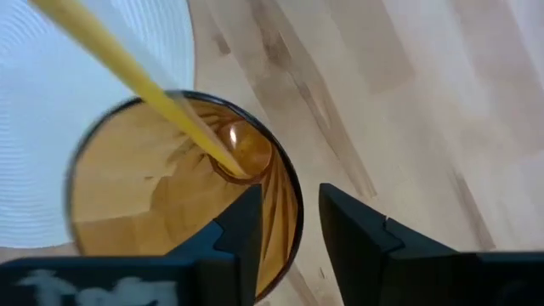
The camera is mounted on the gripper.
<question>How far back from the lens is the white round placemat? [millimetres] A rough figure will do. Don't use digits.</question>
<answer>two hundred fifty-three millimetres</answer>
